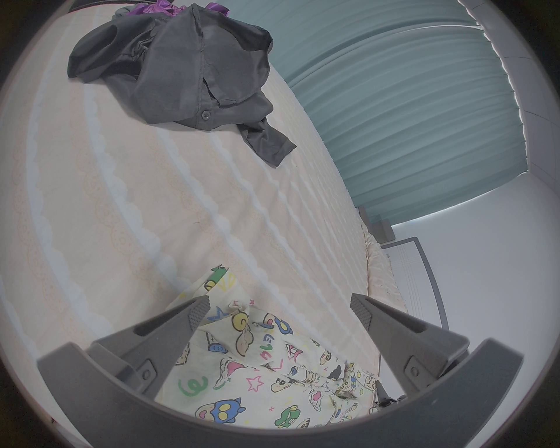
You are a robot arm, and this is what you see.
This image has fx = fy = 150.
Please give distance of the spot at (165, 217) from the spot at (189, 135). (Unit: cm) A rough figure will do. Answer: 12 centimeters.
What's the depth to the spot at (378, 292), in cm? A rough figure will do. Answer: 65 centimeters.
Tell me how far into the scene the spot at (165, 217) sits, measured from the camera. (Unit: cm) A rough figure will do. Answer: 12 centimeters.
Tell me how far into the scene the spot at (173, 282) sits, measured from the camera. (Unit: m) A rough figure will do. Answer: 0.11 meters.
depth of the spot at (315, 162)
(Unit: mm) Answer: 599 millimeters.
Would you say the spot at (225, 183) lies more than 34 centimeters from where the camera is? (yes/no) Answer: No.
